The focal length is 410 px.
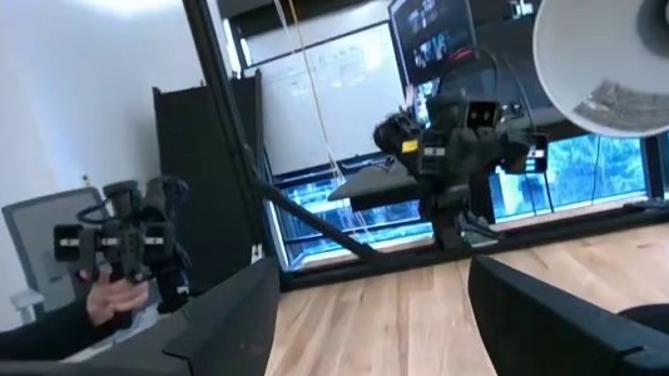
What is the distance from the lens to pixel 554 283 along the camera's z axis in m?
0.564

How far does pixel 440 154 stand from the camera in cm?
56.8

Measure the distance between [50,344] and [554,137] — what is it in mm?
1130

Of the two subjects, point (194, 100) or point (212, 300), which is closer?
point (212, 300)

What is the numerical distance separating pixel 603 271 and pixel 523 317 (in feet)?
1.964

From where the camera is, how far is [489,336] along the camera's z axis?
9.2 cm

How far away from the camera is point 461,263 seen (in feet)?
2.394

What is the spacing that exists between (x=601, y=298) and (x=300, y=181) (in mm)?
2991

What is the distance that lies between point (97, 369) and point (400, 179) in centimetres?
113.4

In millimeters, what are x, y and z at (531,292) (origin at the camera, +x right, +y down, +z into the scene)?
(39, 21, 80)

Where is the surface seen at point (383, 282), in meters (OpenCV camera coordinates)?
(0.091, 0.174, 0.738)

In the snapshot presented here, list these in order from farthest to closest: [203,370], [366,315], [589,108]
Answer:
[366,315] > [589,108] > [203,370]

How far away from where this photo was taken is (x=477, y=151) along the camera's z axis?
55.0 cm

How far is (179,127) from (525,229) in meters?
2.466

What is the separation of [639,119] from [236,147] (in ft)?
2.135

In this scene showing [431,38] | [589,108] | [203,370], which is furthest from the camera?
[431,38]

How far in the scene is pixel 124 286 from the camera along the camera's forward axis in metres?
0.604

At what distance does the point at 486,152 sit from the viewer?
0.550 metres

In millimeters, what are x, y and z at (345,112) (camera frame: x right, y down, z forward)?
(88, -607, 3298)

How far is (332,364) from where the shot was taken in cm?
50.4

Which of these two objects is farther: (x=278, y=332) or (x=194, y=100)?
(x=194, y=100)

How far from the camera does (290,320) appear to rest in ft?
2.225

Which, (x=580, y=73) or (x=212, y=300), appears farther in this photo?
(x=580, y=73)
